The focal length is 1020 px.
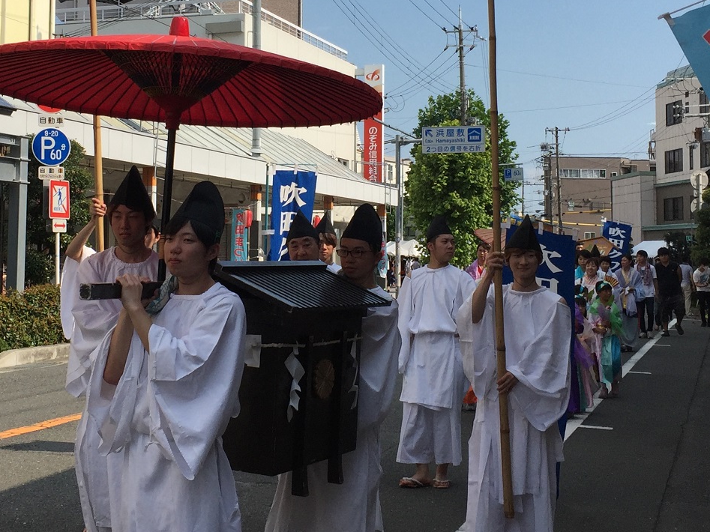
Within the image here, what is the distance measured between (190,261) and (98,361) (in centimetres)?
116

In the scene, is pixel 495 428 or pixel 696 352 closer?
pixel 495 428

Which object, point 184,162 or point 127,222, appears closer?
point 127,222

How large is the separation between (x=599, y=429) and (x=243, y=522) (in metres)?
5.09

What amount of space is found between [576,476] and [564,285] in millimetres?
1474

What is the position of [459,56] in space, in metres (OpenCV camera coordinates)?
(4.74, -9.49, 46.04)

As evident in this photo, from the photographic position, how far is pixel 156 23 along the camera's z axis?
43.0 m

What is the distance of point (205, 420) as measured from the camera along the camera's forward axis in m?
3.66

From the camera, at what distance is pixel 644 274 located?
2234 cm

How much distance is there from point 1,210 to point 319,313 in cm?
1892

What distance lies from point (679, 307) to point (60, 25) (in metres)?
33.1

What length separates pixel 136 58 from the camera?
4.70 meters

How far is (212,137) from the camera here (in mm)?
30761

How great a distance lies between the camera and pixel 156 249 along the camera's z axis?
210 inches

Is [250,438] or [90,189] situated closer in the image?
[250,438]

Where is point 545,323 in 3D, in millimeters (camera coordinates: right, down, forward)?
(1024, 302, 5662)

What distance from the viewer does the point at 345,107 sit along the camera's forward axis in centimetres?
565

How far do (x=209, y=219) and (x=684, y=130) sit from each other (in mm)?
62214

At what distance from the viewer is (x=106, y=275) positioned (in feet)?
17.3

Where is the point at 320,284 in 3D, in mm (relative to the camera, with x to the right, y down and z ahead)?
(-166, 83, 4881)

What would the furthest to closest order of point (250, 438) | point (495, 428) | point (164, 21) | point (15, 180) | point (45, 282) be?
1. point (164, 21)
2. point (45, 282)
3. point (15, 180)
4. point (495, 428)
5. point (250, 438)

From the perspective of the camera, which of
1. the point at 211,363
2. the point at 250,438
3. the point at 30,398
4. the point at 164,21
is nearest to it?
the point at 211,363

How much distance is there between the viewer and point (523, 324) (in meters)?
5.69
